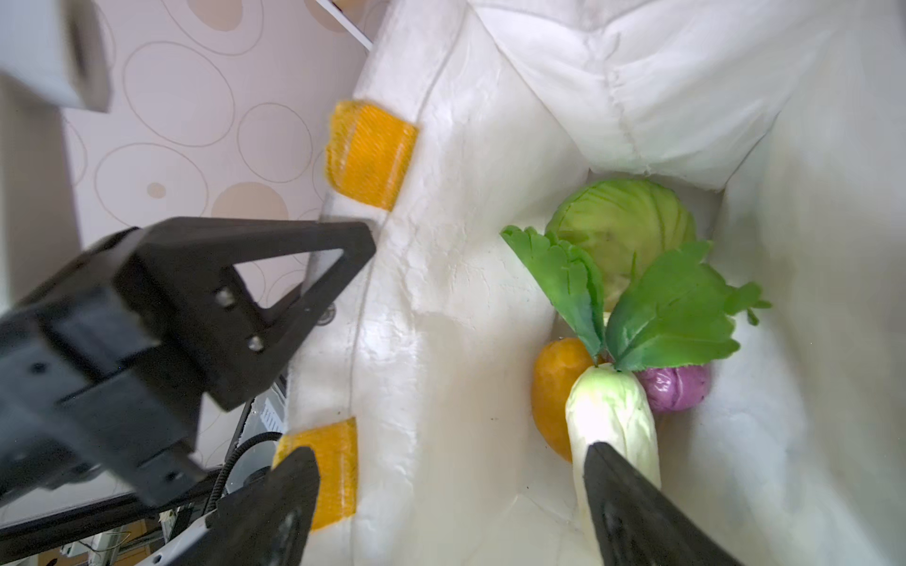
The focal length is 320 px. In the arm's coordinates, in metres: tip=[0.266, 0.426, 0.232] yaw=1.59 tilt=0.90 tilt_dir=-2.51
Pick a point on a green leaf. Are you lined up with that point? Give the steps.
Green leaf: pixel (580, 305)
Spot straight below the gripper: (568, 408)
Offset right in the picture ≈ 0.016 m
Offset up in the picture ≈ 0.055 m
Picture right, in the arm's axes = (cos(yaw), sin(yaw)) = (cos(1.59), sin(1.59)) = (-0.019, 1.000)
Picture up, in the arm's axes = (-sin(yaw), cos(yaw)) = (-1.000, -0.019)
Move = offset right × picture right + offset up × picture up = 0.016 × (-0.019, 1.000) + 0.055 × (-1.000, -0.019) = (-0.055, 0.015) m
Goal = tip + move = (0.266, 0.426) + (-0.055, 0.015) = (0.211, 0.441) m
Length of the move = √((-0.055)² + 0.015²) = 0.057 m
Lined up (within 0.02 m)? 0.057 ≥ 0.02, so no
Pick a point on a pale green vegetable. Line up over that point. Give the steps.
Pale green vegetable: pixel (608, 413)
Spot straight below the gripper: (568, 408)
Offset right in the picture ≈ 0.022 m
Offset up in the picture ≈ -0.001 m
Picture right, in the arm's axes = (cos(yaw), sin(yaw)) = (cos(1.59), sin(1.59)) = (-0.019, 1.000)
Picture up, in the arm's axes = (-sin(yaw), cos(yaw)) = (-1.000, -0.019)
Move = offset right × picture right + offset up × picture up = 0.022 × (-0.019, 1.000) + (-0.001) × (-1.000, -0.019) = (0.001, 0.022) m
Goal = tip + move = (0.266, 0.426) + (0.001, 0.022) = (0.267, 0.448) m
Length of the move = √(0.001² + 0.022²) = 0.022 m
Lined up already (within 0.02 m)? 0.022 ≥ 0.02, so no
